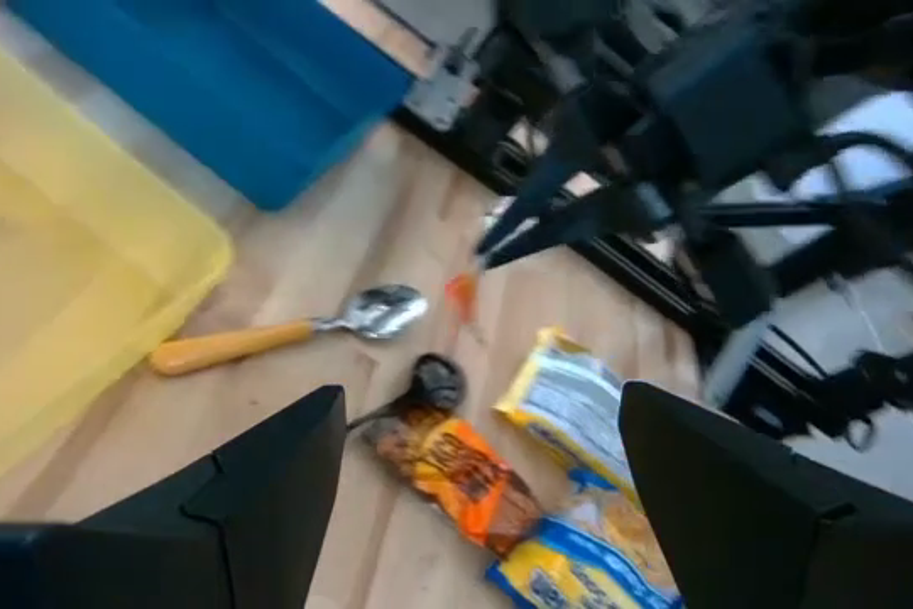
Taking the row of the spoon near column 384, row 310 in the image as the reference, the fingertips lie below it.
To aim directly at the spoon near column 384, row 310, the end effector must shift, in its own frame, down.
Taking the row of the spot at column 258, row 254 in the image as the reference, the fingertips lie below it.
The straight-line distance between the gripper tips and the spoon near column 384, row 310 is 0.297 meters.
